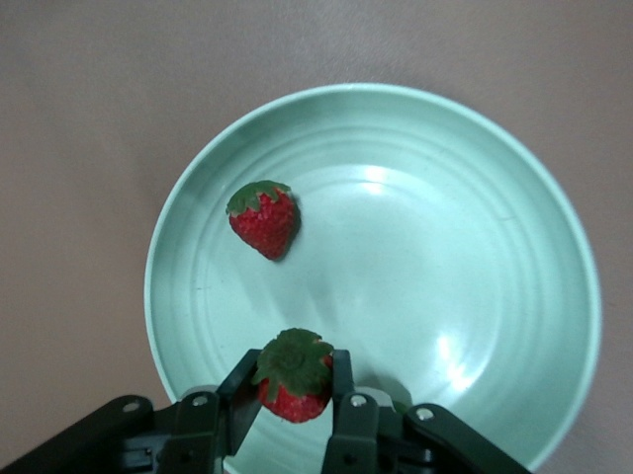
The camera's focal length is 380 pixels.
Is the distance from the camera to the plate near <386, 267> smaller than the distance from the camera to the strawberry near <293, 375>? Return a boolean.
False
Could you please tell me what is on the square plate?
The plate is actually round, and there is a strawberry resting on it.
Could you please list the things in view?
Strawberries, a plate and gripper fingers
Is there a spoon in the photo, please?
No, there is no spoon to be seen.
